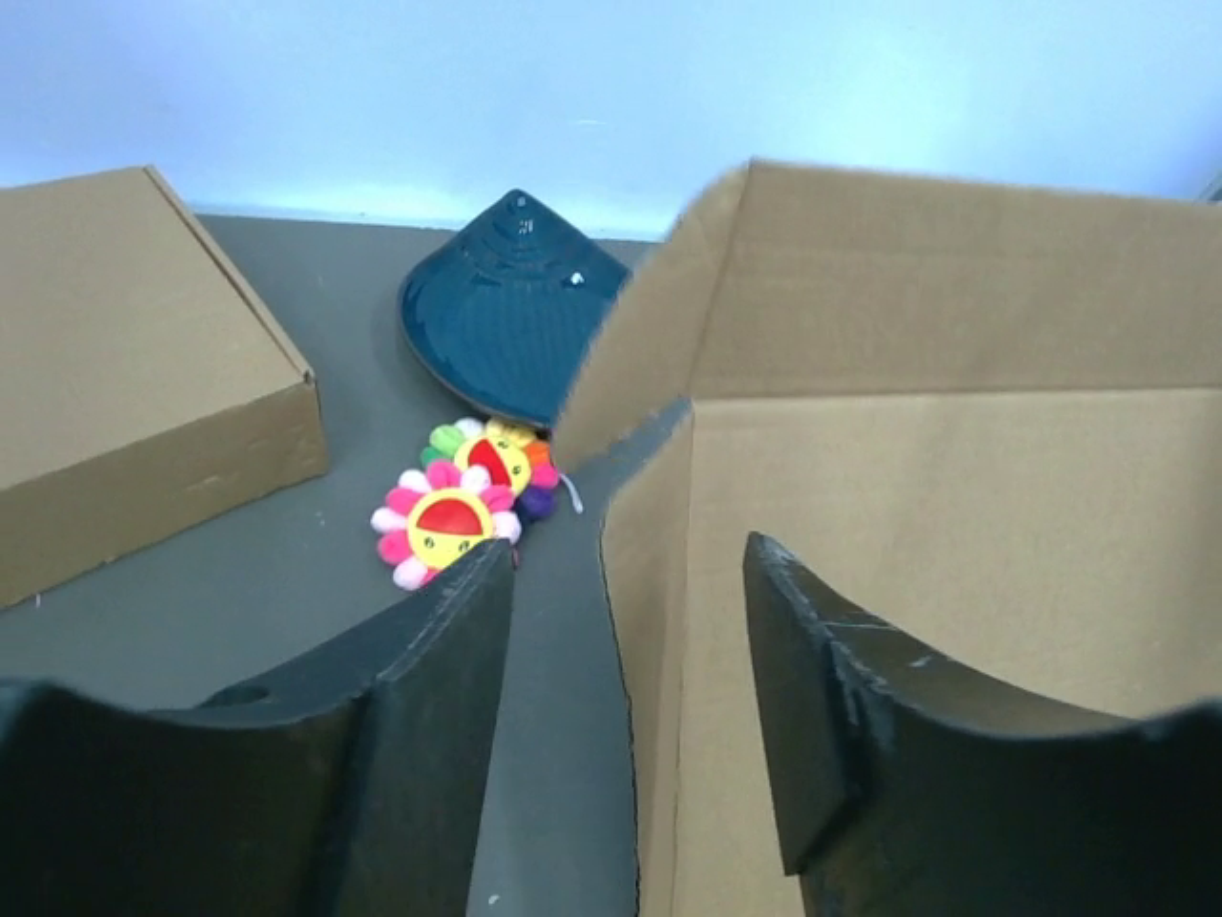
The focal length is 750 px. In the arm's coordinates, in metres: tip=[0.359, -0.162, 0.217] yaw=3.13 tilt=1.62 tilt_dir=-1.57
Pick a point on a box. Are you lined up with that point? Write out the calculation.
Box: pixel (159, 400)
Where the gripper would land if lowered vertically: (505, 841)
Error right in the image ~ -0.169 m
Error up in the image ~ 0.138 m
Image right, in the arm's axes = (cos(yaw), sin(yaw)) = (cos(3.13), sin(3.13)) = (-1.000, 0.012)
Image up, in the arm's axes = (-sin(yaw), cos(yaw)) = (-0.012, -1.000)
Move = error right * image right + error up * image up = -0.169 * (-1.000, 0.012) + 0.138 * (-0.012, -1.000) = (0.167, -0.140) m
Target = tip + move = (0.359, -0.162) + (0.167, -0.140) = (0.526, -0.302) m
Length of the move = sqrt(0.167**2 + (-0.140)**2) = 0.218 m
Lined up (within 0.02 m)? 0.218 >= 0.02, so no
